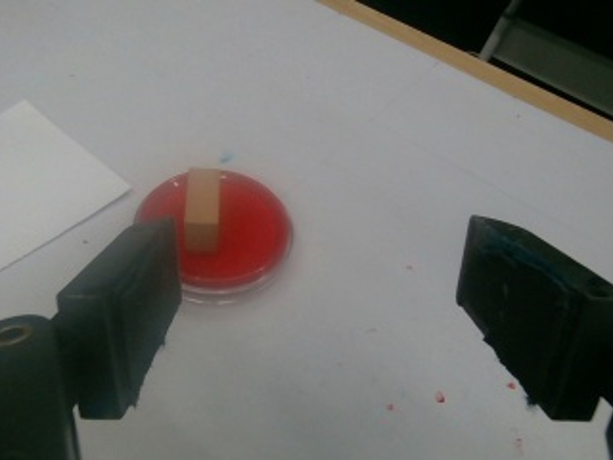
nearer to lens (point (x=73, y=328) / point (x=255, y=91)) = point (x=73, y=328)
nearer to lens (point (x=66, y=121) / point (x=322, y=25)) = point (x=66, y=121)
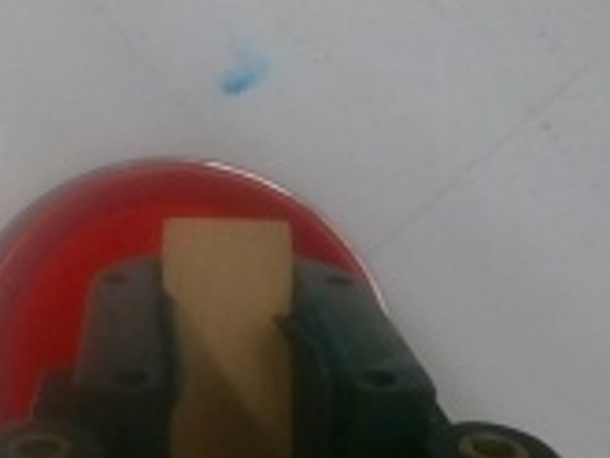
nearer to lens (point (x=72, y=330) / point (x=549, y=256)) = point (x=72, y=330)
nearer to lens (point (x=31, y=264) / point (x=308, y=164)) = point (x=31, y=264)
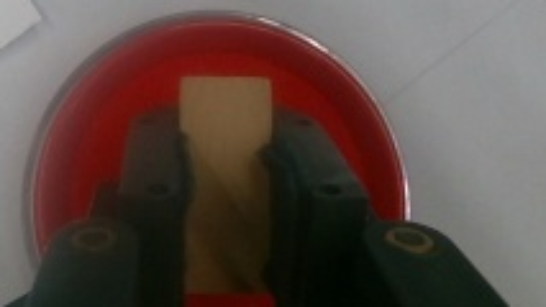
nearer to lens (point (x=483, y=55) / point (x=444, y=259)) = point (x=444, y=259)
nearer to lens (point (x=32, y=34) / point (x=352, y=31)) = point (x=32, y=34)
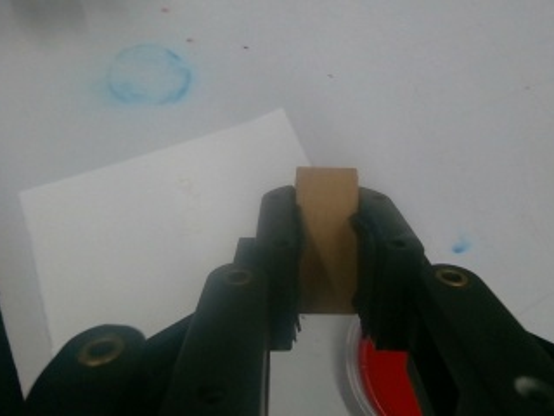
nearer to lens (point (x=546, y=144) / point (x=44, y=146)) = point (x=44, y=146)
